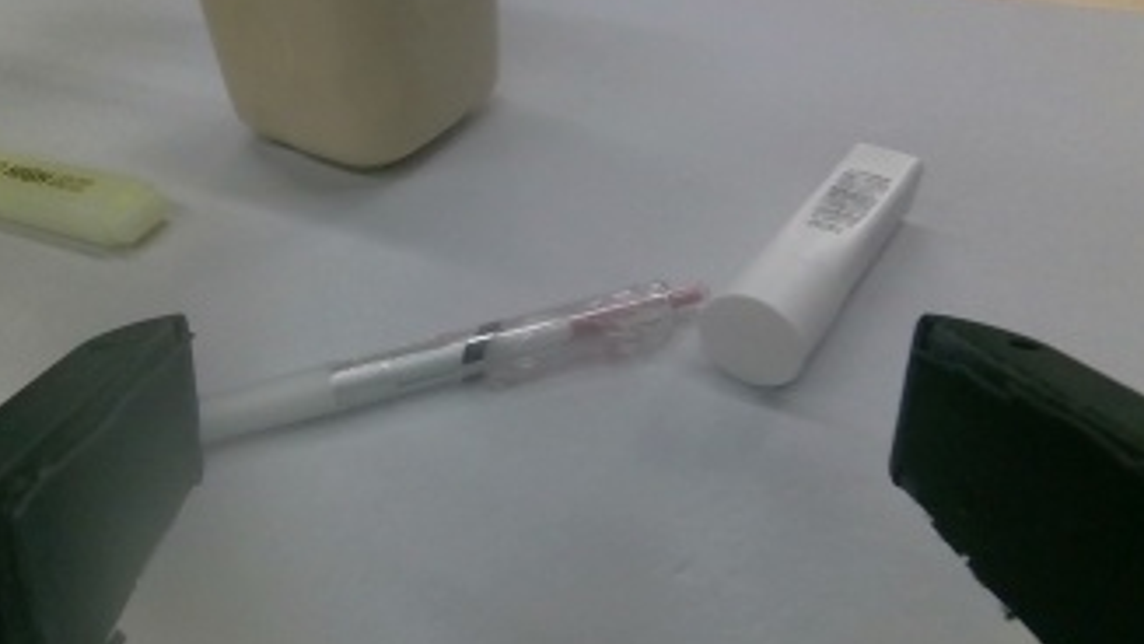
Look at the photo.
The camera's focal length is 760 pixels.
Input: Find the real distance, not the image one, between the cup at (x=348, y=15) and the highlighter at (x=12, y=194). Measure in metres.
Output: 0.124 m
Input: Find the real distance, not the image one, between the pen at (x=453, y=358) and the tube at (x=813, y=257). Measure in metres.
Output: 0.088 m
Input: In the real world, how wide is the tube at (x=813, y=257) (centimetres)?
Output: 2.3 cm
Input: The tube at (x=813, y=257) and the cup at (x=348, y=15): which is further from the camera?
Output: the cup
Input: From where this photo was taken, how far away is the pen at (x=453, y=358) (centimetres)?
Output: 18.0 cm
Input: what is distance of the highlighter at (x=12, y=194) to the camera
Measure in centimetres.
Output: 24.2 cm
